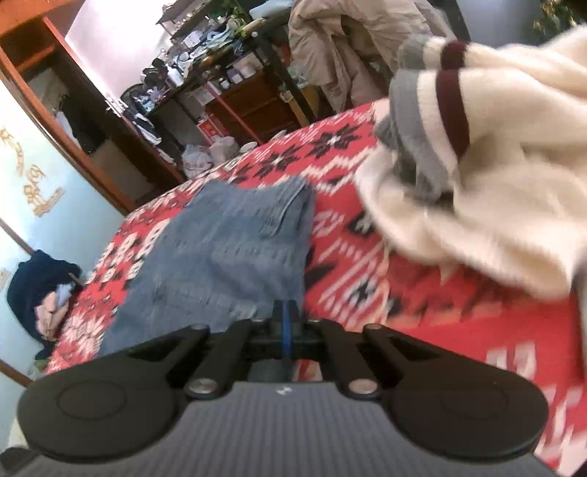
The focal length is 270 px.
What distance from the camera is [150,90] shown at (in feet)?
5.699

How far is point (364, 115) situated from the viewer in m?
0.305

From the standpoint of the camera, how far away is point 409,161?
15.2 cm

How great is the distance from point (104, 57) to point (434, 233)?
2.822 meters

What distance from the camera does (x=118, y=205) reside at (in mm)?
1628

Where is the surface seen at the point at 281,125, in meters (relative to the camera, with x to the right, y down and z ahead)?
(-0.013, -0.720, 1.601)

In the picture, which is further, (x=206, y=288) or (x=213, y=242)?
(x=213, y=242)

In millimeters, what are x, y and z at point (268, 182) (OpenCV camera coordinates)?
(-18, -69, 318)

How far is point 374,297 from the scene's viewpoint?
0.150m

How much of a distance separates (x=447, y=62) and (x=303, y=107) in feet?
4.512

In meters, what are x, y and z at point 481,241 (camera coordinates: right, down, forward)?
(0.097, 0.000, 0.107)

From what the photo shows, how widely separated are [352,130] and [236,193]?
5.98 inches

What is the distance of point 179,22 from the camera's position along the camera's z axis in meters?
1.393

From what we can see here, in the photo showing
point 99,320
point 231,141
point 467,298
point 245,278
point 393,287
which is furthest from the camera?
point 231,141

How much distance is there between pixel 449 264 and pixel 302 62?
2.971 feet

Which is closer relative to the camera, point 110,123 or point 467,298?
point 467,298

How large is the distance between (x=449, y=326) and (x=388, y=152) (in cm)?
12.8

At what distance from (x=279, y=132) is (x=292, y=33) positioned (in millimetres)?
903

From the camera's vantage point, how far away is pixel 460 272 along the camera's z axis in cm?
12.6

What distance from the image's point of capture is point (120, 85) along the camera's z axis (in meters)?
1.873

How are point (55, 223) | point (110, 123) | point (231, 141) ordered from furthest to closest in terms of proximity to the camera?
point (110, 123), point (231, 141), point (55, 223)

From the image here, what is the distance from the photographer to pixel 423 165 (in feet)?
0.429
